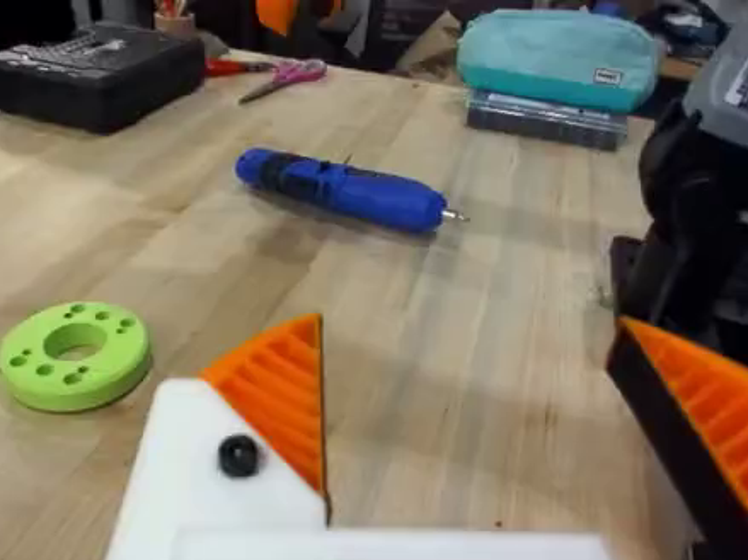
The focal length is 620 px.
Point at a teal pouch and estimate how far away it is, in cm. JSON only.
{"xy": [558, 53], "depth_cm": 74.0}
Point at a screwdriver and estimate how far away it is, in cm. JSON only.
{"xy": [336, 184], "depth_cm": 56.2}
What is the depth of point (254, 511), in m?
0.120
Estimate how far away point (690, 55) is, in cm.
147.7
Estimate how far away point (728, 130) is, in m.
0.369
